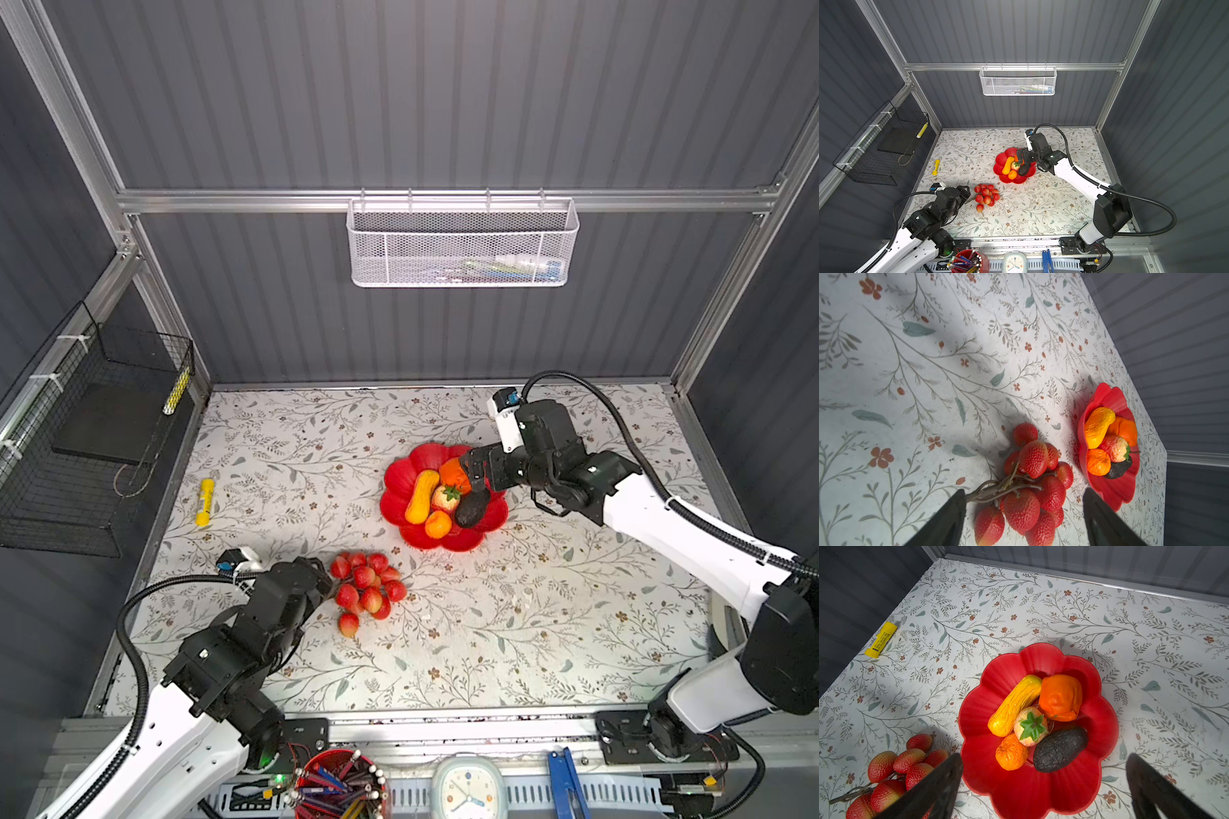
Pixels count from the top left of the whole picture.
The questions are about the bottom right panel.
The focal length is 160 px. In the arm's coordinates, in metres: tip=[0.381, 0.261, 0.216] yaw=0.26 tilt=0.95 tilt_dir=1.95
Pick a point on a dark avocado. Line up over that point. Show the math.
Dark avocado: pixel (1060, 749)
Where the gripper would land: (1062, 759)
Error right in the picture ≈ -0.002 m
Error up in the picture ≈ 0.012 m
Picture right, in the arm's axes = (cos(yaw), sin(yaw)) = (cos(0.26), sin(0.26)) = (0.966, 0.257)
Picture up, in the arm's axes = (-sin(yaw), cos(yaw)) = (-0.257, 0.966)
Move = error right × picture right + error up × picture up = -0.002 × (0.966, 0.257) + 0.012 × (-0.257, 0.966) = (-0.005, 0.011) m
Goal = tip + move = (0.381, 0.261) + (-0.005, 0.011) = (0.376, 0.272) m
Distance to move = √((-0.005)² + 0.011²) = 0.012 m
Lined up before the move (within 0.02 m)? 0.012 < 0.02, so yes
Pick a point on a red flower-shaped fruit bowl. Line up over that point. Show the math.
Red flower-shaped fruit bowl: pixel (1047, 792)
Where the gripper would land: (1062, 759)
Error right in the picture ≈ -0.024 m
Error up in the picture ≈ -0.039 m
Picture right, in the arm's axes = (cos(yaw), sin(yaw)) = (cos(0.26), sin(0.26)) = (0.966, 0.257)
Picture up, in the arm's axes = (-sin(yaw), cos(yaw)) = (-0.257, 0.966)
Move = error right × picture right + error up × picture up = -0.024 × (0.966, 0.257) + (-0.039) × (-0.257, 0.966) = (-0.013, -0.044) m
Goal = tip + move = (0.381, 0.261) + (-0.013, -0.044) = (0.368, 0.217) m
Distance to move = √((-0.013)² + (-0.044)²) = 0.046 m
Lined up before the move (within 0.02 m)? 0.046 ≥ 0.02, so no
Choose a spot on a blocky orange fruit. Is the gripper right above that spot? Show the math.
Blocky orange fruit: pixel (1060, 697)
Where the gripper would land: (1062, 759)
Error right in the picture ≈ 0.003 m
Error up in the picture ≈ 0.077 m
Picture right, in the arm's axes = (cos(yaw), sin(yaw)) = (cos(0.26), sin(0.26)) = (0.966, 0.257)
Picture up, in the arm's axes = (-sin(yaw), cos(yaw)) = (-0.257, 0.966)
Move = error right × picture right + error up × picture up = 0.003 × (0.966, 0.257) + 0.077 × (-0.257, 0.966) = (-0.017, 0.075) m
Goal = tip + move = (0.381, 0.261) + (-0.017, 0.075) = (0.364, 0.336) m
Distance to move = √((-0.017)² + 0.075²) = 0.077 m
Lined up (within 0.02 m)? 0.077 ≥ 0.02, so no
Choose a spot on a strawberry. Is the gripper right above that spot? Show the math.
Strawberry: pixel (1031, 726)
Where the gripper would land: (1062, 759)
Error right in the picture ≈ -0.040 m
Error up in the picture ≈ 0.039 m
Picture right, in the arm's axes = (cos(yaw), sin(yaw)) = (cos(0.26), sin(0.26)) = (0.966, 0.257)
Picture up, in the arm's axes = (-sin(yaw), cos(yaw)) = (-0.257, 0.966)
Move = error right × picture right + error up × picture up = -0.040 × (0.966, 0.257) + 0.039 × (-0.257, 0.966) = (-0.049, 0.027) m
Goal = tip + move = (0.381, 0.261) + (-0.049, 0.027) = (0.332, 0.288) m
Distance to move = √((-0.049)² + 0.027²) = 0.056 m
Lined up (within 0.02 m)? 0.056 ≥ 0.02, so no
